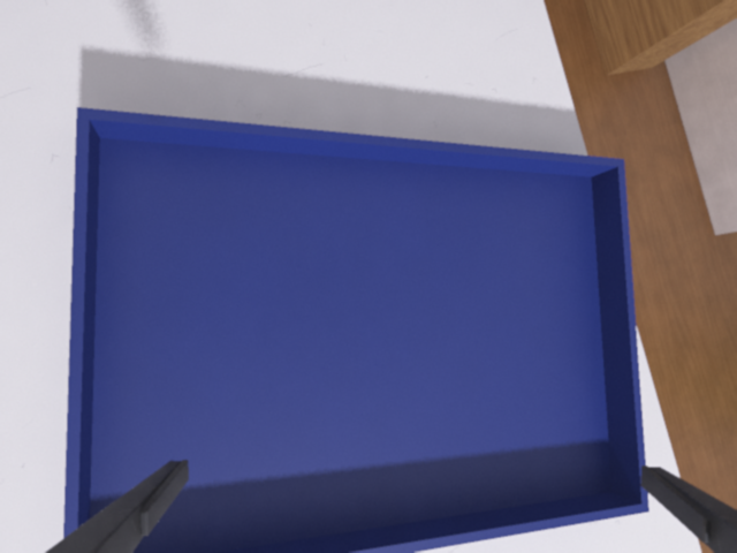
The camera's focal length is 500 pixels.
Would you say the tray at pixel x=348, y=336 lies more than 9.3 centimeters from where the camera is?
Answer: yes
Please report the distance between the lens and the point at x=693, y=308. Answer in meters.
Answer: about 1.201 meters
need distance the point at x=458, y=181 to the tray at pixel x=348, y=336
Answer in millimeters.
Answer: about 87 millimeters
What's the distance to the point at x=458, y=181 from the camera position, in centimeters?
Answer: about 22.8 centimeters
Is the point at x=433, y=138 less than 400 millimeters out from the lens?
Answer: yes
